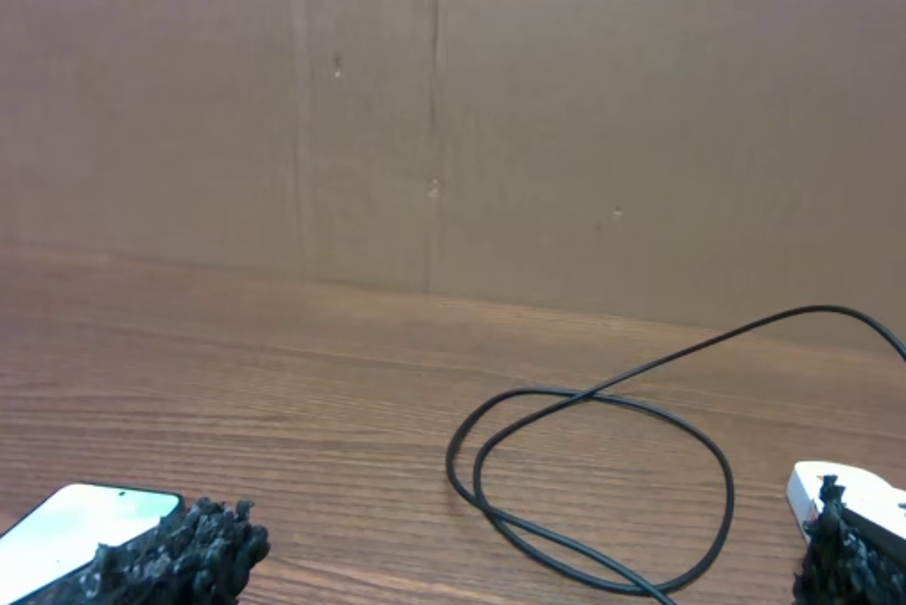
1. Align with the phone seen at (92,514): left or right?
Left
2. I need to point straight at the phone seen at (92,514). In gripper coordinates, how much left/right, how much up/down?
Left: 24.1 cm, down: 15.6 cm
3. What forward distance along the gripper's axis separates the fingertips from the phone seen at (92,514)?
17.0 cm
